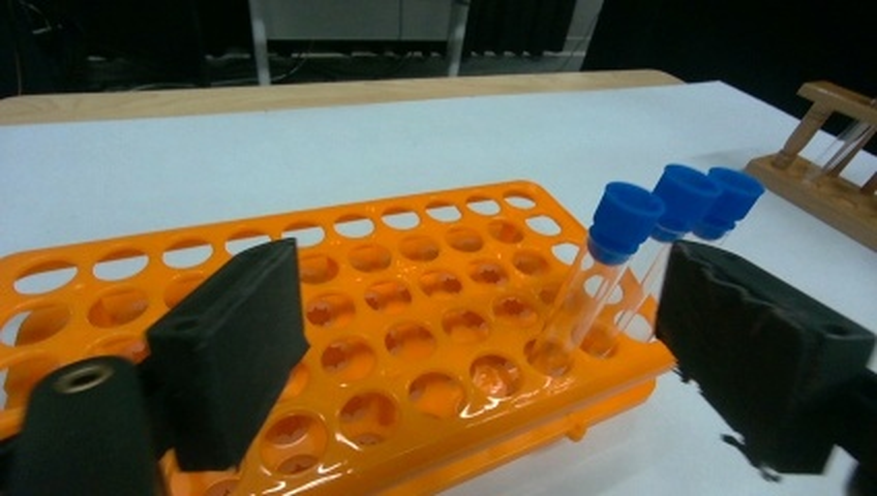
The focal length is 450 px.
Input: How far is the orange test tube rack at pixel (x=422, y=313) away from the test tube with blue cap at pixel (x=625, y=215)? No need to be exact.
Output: Roughly 0.08 metres
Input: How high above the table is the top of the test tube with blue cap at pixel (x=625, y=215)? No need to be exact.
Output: Roughly 0.12 metres
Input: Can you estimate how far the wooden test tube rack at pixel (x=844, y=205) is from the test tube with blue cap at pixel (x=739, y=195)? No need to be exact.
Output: Roughly 0.33 metres
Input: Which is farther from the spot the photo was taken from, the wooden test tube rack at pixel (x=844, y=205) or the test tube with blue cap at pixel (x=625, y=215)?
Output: The wooden test tube rack
